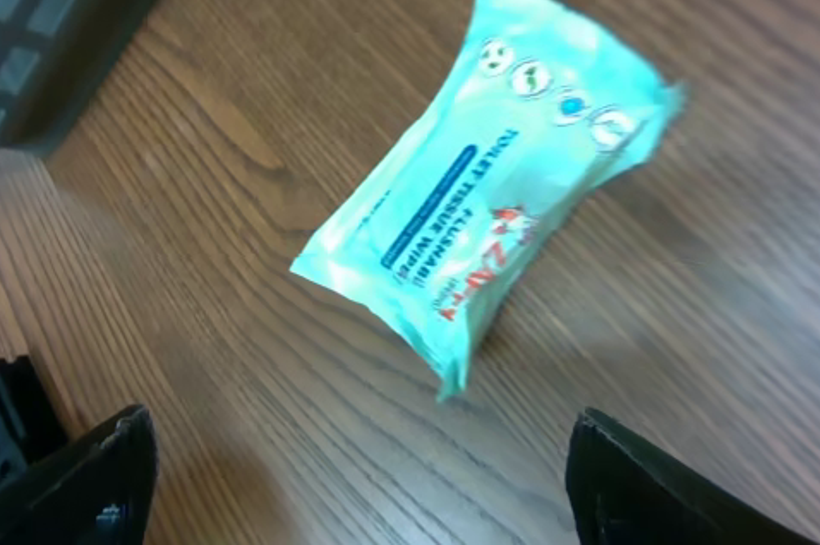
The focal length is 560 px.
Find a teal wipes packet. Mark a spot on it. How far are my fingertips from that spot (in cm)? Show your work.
Where the fingertips would meet: pixel (358, 438), depth ≈ 9.5 cm
Teal wipes packet: pixel (549, 113), depth ≈ 17.0 cm
Forward = object depth - fingertip depth = 17.0 - 9.5 = 7.5 cm
Right of the fingertips ≈ 5.8 cm
Down from the fingertips ≈ -7.2 cm
Straight-line distance = sqrt(forward^2 + right^2 + down^2) = sqrt(7.5^2 + 5.8^2 + (-7.2)^2) = 11.9 cm
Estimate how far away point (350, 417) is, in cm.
22.8
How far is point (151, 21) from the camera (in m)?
0.303
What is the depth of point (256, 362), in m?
0.254
